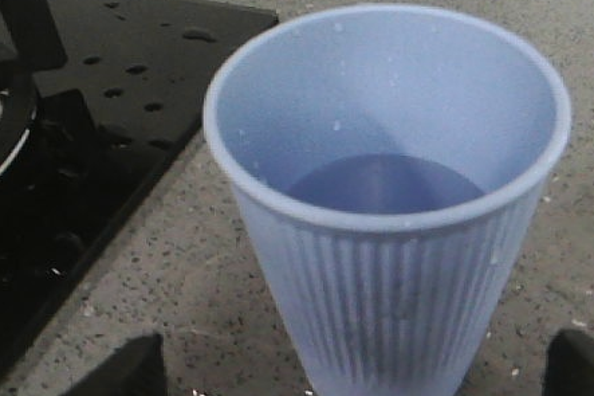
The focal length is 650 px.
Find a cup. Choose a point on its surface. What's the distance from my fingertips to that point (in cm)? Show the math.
Where the fingertips would meet: pixel (366, 380), depth: about 11.7 cm
Cup: pixel (388, 138), depth: about 19.9 cm
Ahead = object depth - fingertip depth = 19.9 - 11.7 = 8.2 cm
Right of the fingertips: about 0.7 cm
Down from the fingertips: about -5.1 cm
Total distance = sqrt(ahead^2 + right^2 + down^2) = sqrt(8.2^2 + 0.7^2 + (-5.1)^2) = 9.7 cm
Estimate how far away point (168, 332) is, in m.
0.23
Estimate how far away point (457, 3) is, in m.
0.39
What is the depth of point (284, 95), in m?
0.18
